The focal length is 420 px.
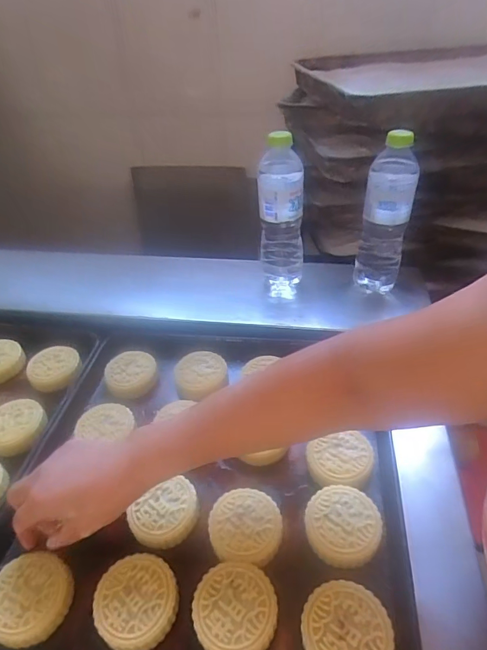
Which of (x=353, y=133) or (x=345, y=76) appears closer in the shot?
(x=353, y=133)

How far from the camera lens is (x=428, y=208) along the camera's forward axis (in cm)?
76.4

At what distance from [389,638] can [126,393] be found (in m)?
0.387

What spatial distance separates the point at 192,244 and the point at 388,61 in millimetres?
849

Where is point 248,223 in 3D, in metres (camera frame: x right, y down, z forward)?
(0.017, -0.339, 1.418)

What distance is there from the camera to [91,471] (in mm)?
367

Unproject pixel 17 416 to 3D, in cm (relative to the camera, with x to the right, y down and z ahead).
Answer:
(-28.0, 11.3, 52.4)

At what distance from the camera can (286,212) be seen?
1.930 ft

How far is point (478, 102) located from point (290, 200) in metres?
0.330

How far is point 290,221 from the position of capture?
1.958 ft

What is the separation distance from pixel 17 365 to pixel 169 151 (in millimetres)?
918

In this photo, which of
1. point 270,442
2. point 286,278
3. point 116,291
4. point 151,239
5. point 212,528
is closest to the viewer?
point 270,442

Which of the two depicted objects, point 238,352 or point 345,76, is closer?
point 238,352

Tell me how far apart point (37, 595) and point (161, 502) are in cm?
12.8

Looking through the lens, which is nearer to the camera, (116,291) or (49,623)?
(49,623)

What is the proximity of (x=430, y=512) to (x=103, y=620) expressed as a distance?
0.340 meters

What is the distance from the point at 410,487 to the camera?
47.4cm

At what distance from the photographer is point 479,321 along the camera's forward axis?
0.252 metres

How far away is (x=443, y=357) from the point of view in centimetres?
26.6

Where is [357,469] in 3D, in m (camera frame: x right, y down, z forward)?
(0.119, 0.151, 0.442)

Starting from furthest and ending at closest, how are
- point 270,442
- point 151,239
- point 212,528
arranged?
point 151,239
point 212,528
point 270,442

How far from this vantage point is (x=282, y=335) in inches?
23.51

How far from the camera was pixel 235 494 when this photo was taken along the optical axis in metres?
0.430
